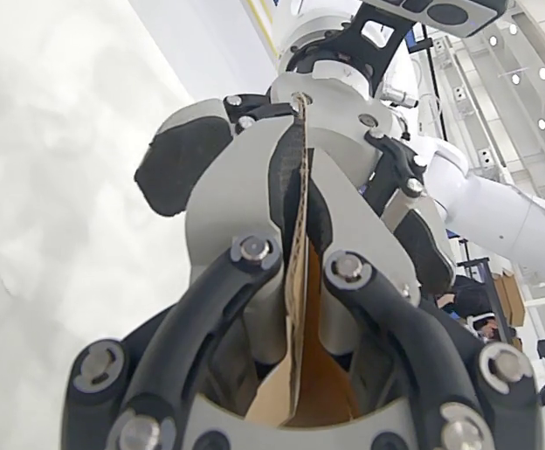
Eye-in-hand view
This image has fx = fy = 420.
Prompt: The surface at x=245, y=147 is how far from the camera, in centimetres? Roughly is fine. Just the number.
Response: 12

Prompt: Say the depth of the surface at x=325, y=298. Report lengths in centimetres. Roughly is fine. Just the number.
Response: 9

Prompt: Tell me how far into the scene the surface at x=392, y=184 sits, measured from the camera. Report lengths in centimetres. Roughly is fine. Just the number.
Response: 20

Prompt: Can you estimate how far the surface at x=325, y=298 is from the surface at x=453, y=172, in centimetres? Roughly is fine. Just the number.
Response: 47

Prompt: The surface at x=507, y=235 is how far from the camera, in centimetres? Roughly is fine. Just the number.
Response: 50

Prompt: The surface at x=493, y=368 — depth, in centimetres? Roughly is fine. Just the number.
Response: 7

